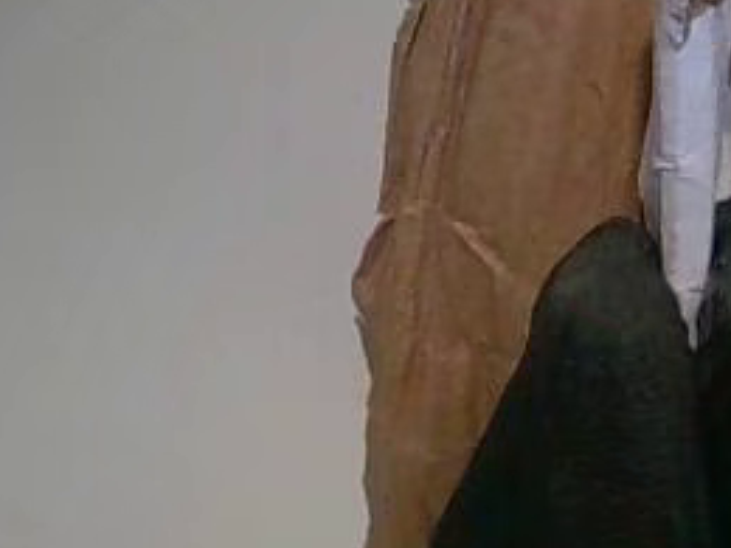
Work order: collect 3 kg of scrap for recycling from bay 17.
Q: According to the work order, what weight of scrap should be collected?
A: The work order says to collect 3 kg of scrap.
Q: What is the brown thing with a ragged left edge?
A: A piece of torn cardboard
Q: Distance of the small torn cardboard scrap at (518, 96) from the lens, in centimeters? Leave out the unit.
A: 11.4
Q: Check which of pixel (46, 96) and pixel (614, 251) is farther from the camera.
A: pixel (46, 96)
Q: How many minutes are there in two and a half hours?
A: 150 minutes
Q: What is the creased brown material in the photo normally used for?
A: It is normally used for making boxes and packaging.
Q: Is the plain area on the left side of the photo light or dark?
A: Light, a pale grey
Q: Checking: how far is pixel (670, 4) from my camera right now, in centimeters? Leave out the unit.
A: 10.4
